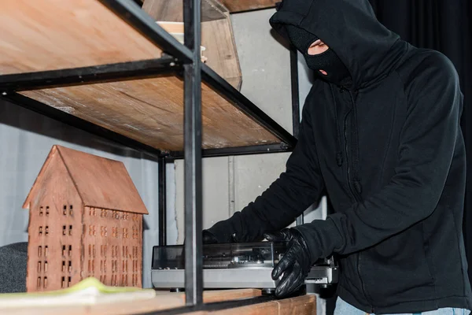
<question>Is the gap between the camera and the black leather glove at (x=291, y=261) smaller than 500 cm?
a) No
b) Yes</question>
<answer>b</answer>
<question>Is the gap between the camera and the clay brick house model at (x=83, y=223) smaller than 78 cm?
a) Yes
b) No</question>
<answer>b</answer>
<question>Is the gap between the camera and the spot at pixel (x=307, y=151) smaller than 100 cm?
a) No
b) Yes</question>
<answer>a</answer>
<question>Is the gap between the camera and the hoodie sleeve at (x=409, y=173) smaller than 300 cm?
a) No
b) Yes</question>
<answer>b</answer>
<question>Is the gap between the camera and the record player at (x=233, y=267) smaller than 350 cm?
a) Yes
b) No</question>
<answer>a</answer>
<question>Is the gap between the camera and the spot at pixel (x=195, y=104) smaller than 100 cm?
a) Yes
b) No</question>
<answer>b</answer>
